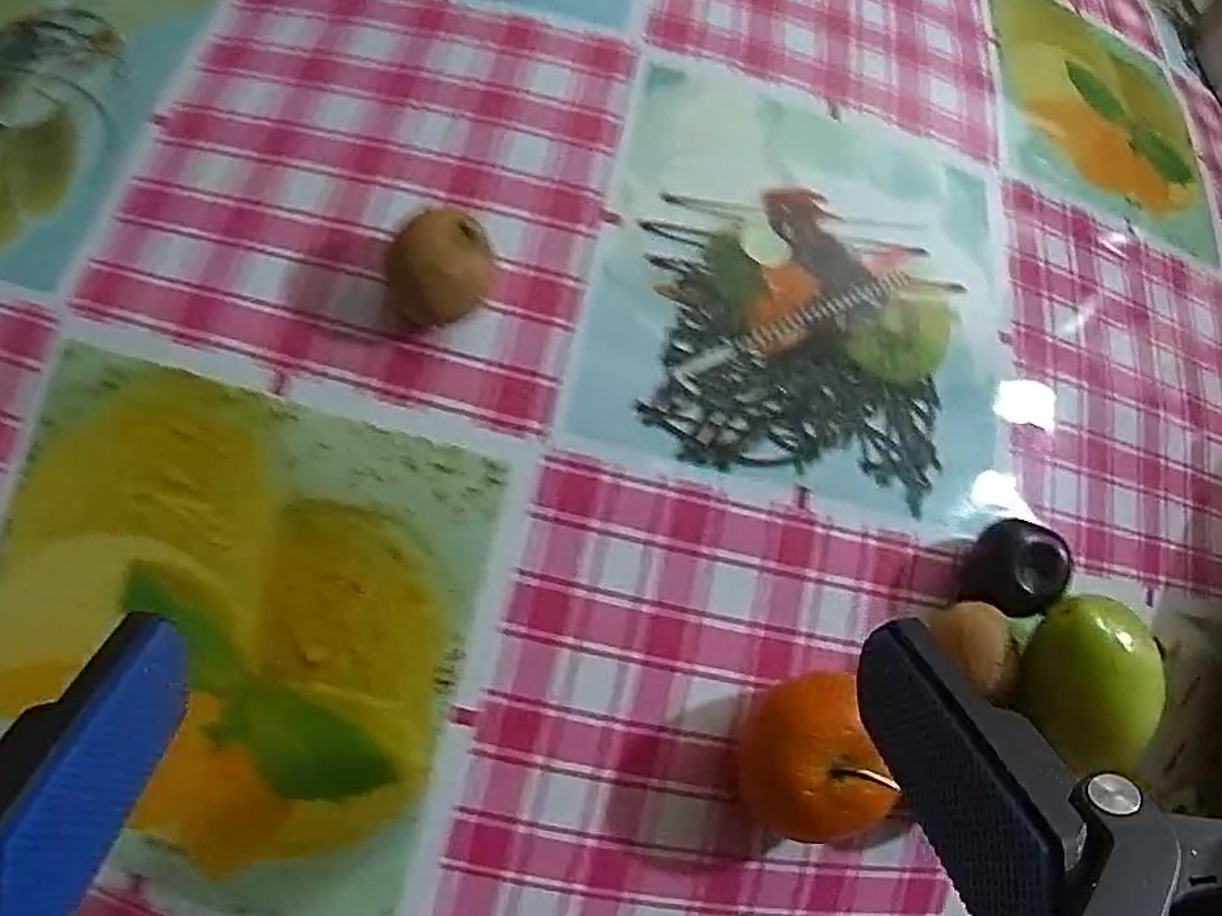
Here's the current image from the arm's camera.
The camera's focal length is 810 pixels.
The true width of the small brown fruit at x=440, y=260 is 2.3cm.
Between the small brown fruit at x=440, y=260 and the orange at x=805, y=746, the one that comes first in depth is the orange.
